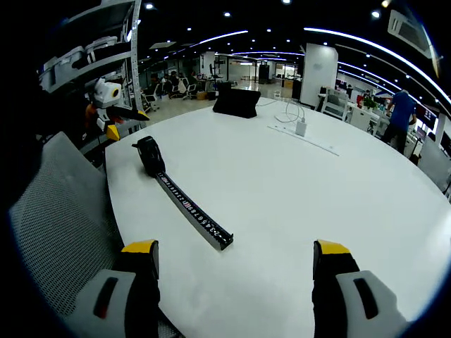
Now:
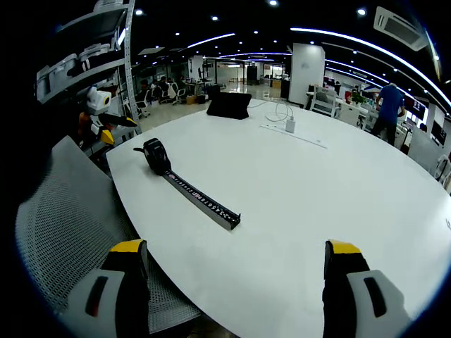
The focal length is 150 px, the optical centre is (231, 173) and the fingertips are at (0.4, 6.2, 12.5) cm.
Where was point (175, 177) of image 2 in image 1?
[167, 180]
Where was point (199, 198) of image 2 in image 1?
[190, 208]
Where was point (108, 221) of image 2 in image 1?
[99, 224]
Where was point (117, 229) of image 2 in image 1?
[106, 233]
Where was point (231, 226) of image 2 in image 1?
[221, 247]
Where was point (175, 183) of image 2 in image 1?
[167, 188]
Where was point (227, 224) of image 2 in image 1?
[217, 244]
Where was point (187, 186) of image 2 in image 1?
[179, 192]
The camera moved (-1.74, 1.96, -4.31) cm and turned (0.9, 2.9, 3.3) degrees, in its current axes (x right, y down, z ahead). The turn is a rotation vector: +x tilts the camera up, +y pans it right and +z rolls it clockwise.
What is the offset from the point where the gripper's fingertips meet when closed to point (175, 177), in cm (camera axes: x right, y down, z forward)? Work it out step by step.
Same point in image 1: (167, 180)
Lens distortion: small
Without the rotation = (167, 180) rotated by (-0.9, -2.9, -3.3) degrees = (158, 187)
Shift in x = 158 - 175 = -17 px
Pixels from centre = 158 - 231 = -73 px
Depth = (focal length * move right - pixels from centre * move ahead) / shift = (150 * (-1.74) - (-73) * (-4.31)) / (-17) = (-261 - 314.63) / (-17) = -575.63 / (-17) = 33.9 cm
Right of the camera ~ -13.4 cm
Down from the camera ~ 0.9 cm
From the fingertips = (right, down, depth) - fingertips = (-13.4, 0.9, 33.9) - (0.4, 6.2, 12.5) = (-13.8, -5.3, 21.4) cm
Would closing now pinch that exact spot? no
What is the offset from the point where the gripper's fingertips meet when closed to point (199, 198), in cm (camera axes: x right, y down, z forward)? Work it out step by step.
Same point in image 1: (190, 208)
Lens distortion: small
Without the rotation = (190, 208) rotated by (-0.9, -2.9, -3.3) degrees = (184, 214)
Shift in y = 214 - 198 = 16 px
Pixels from centre = 214 - 173 = 41 px
Depth = (focal length * move down - pixels from centre * move ahead) / shift = (150 * 1.96 - 41 * (-4.31)) / 16 = (294 - (-176.71)) / 16 = 470.71 / 16 = 29.4 cm
Right of the camera = (x - centre x) * depth / focal length = (199 - 231) * 29.4 / 150 = -6.3 cm
Down from the camera = (y - centre y) * depth / focal length = (198 - 173) * 29.4 / 150 = 4.9 cm
From the fingertips = (right, down, depth) - fingertips = (-6.3, 4.9, 29.4) - (0.4, 6.2, 12.5) = (-6.7, -1.3, 16.9) cm
Would closing now pinch that exact spot? no
